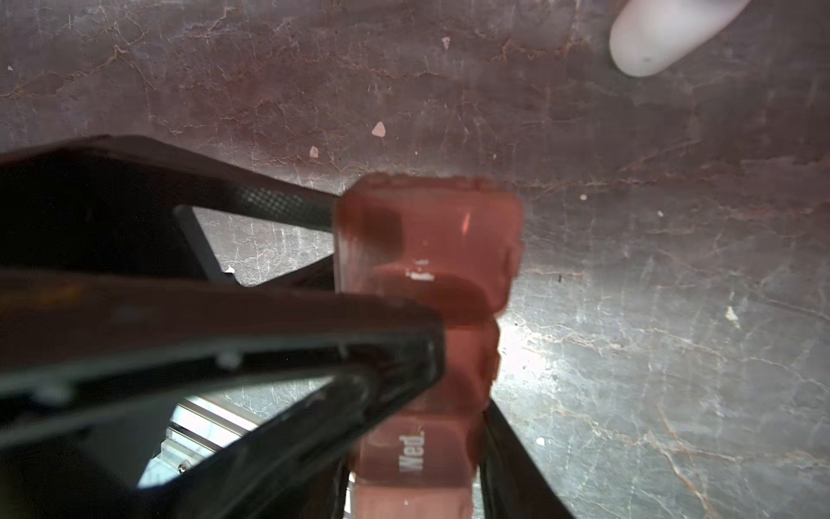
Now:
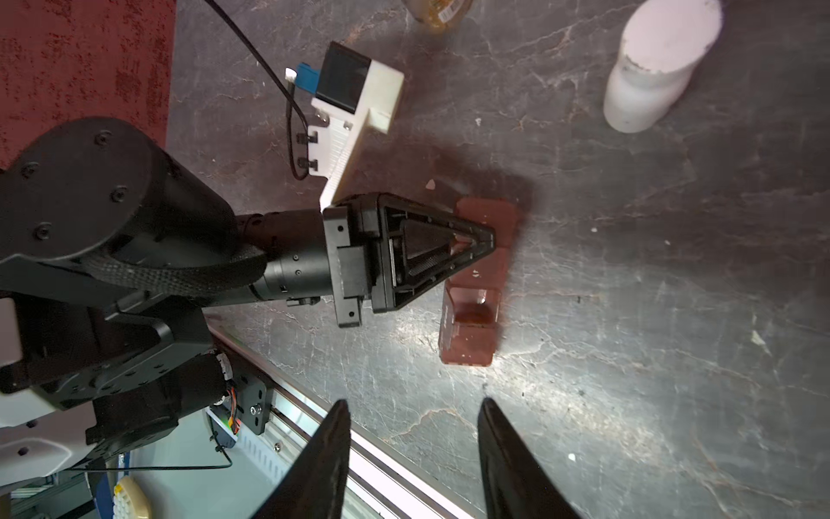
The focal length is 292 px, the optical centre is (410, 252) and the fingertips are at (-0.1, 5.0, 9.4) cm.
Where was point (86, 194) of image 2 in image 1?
out of view
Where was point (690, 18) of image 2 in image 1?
out of view
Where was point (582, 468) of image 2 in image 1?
[550, 451]
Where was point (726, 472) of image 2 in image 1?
[684, 439]
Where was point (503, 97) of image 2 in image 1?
[481, 9]
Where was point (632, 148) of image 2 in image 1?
[636, 98]
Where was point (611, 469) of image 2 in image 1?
[579, 449]
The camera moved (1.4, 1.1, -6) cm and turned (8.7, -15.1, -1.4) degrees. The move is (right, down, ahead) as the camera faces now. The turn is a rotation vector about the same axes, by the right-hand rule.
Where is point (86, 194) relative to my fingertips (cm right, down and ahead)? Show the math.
Same point in image 1: out of view, so can't triangulate
Depth by eye ≈ 11.1 cm
Right of the camera ≈ -12.4 cm
Down from the camera ≈ -2.0 cm
Offset = (right, down, depth) - fingertips = (-12.4, -2.0, 11.1) - (-0.1, 5.0, 9.4) = (-12.3, -7.0, 1.7) cm
Is that point where the fingertips would close? no
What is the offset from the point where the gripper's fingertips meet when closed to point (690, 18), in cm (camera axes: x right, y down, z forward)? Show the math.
Same point in image 1: out of view, so can't triangulate
Depth by eye ≈ 11.6 cm
Right of the camera ≈ 11.2 cm
Down from the camera ≈ -8.7 cm
Offset = (right, down, depth) - fingertips = (11.2, -8.7, 11.6) - (-0.1, 5.0, 9.4) = (11.3, -13.7, 2.2) cm
Is that point where the fingertips would close? no
